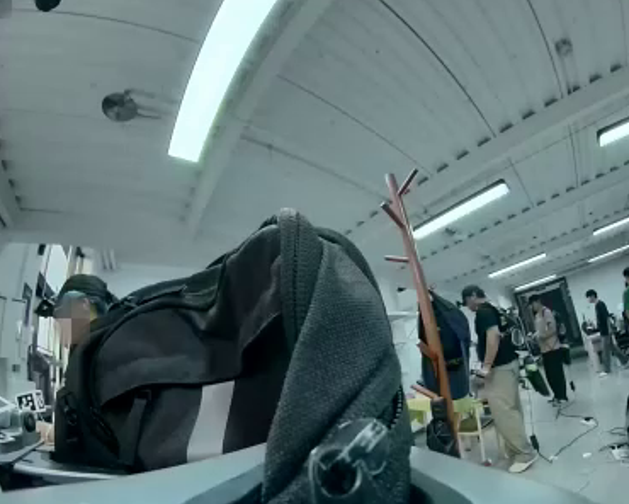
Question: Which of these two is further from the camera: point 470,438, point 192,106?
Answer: Point 470,438

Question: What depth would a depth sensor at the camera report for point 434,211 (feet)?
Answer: 9.8 feet

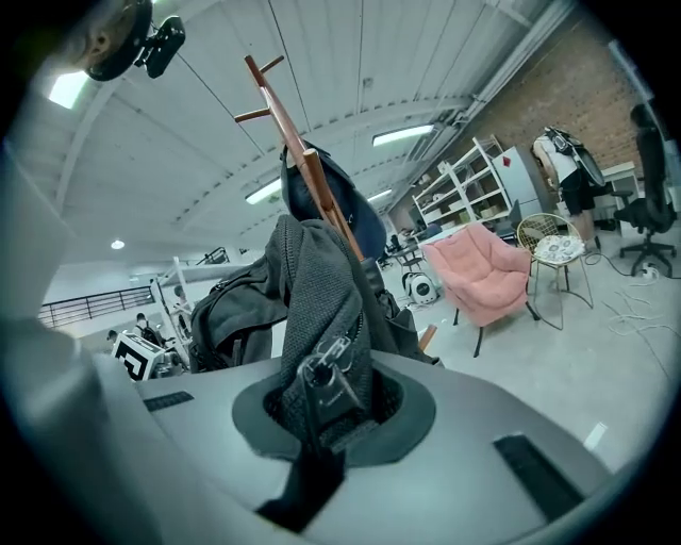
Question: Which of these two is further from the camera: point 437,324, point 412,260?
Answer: Point 412,260

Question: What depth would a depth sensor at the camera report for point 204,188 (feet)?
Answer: 6.0 feet

